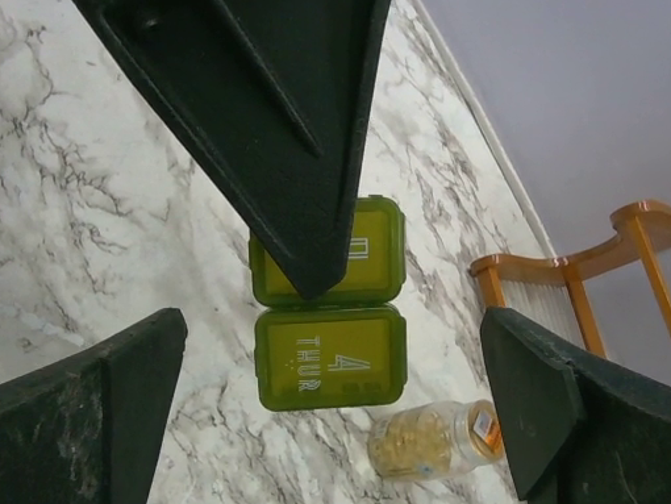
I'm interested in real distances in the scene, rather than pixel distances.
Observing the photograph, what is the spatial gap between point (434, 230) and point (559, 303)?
20.0cm

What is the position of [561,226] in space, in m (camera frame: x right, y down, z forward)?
(0.292, -0.032, 0.657)

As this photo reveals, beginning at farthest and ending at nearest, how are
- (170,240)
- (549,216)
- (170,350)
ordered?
1. (549,216)
2. (170,240)
3. (170,350)

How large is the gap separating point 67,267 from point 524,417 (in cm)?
28.3

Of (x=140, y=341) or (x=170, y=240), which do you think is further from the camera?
(x=170, y=240)

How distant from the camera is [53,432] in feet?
0.27

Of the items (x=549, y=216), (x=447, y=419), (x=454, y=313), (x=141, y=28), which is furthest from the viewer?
(x=549, y=216)

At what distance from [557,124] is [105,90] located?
0.51 m

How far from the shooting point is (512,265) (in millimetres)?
522

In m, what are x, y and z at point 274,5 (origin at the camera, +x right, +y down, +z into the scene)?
(-0.013, -0.054, 0.115)

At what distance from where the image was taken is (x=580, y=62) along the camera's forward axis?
1.955ft

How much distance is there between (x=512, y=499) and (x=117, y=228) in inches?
15.29

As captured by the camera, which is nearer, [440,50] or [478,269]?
[478,269]

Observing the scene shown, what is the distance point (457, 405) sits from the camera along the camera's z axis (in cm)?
33.7

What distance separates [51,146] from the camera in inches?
13.14

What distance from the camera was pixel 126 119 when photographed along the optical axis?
37.3 cm

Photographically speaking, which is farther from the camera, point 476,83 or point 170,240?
point 476,83

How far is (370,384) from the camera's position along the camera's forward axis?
141 mm

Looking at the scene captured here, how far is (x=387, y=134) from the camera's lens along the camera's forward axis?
1.784ft

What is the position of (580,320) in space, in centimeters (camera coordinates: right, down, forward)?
(29.0, 8.1, 59.8)

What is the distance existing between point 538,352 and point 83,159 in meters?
0.33

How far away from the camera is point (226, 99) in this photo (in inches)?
4.67

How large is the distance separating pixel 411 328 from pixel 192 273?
0.647ft
